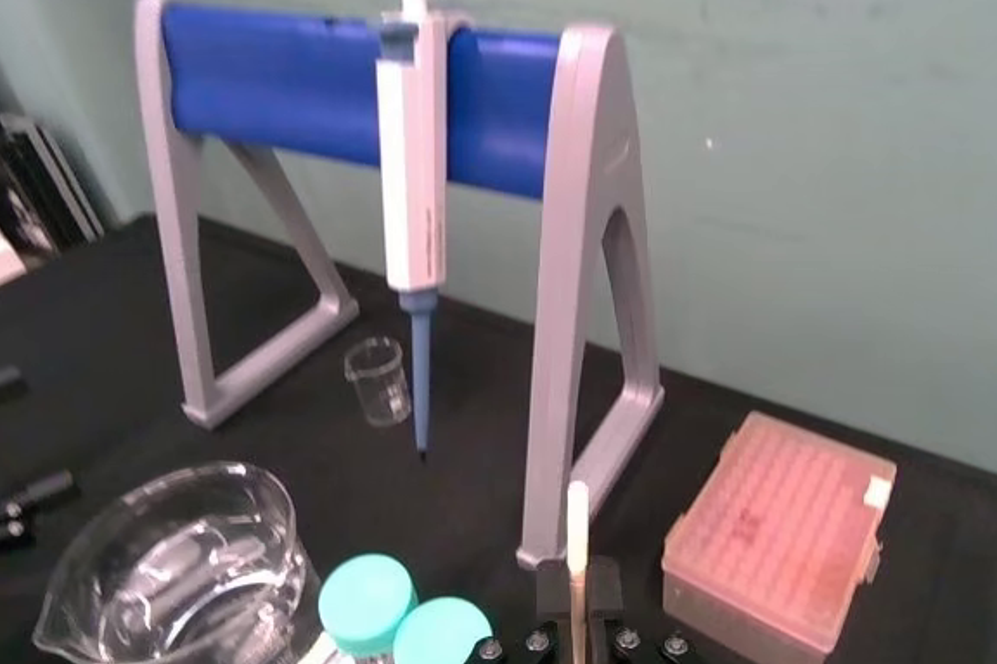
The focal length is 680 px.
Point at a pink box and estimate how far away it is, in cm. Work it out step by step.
Position in the image: (781, 538)
Endpoints: (722, 643), (834, 440)
Span in pixels = √((834 − 722)² + (643 − 440)²) = 232 px
True span ≈ 12.6 cm
Depth = focal length × true span / span in pixels = 680 × 12.6 / 232 = 36.9 cm
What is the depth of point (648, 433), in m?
0.466
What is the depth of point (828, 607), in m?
0.307
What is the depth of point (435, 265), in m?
0.324
